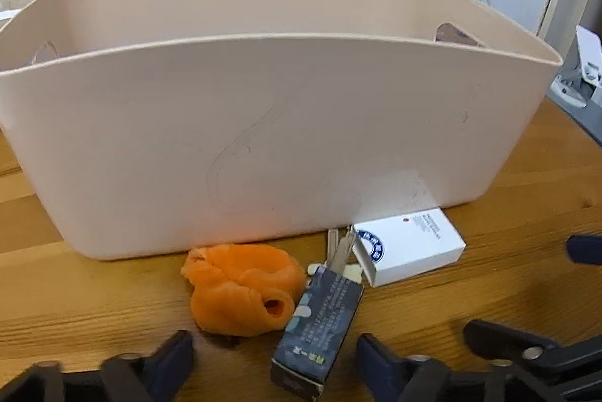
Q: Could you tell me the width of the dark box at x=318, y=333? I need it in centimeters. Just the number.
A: 2.3
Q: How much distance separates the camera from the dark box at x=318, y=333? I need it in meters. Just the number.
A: 0.147
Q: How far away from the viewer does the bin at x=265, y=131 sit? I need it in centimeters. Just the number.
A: 13.3
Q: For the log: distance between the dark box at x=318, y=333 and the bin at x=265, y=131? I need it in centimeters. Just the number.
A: 8.0
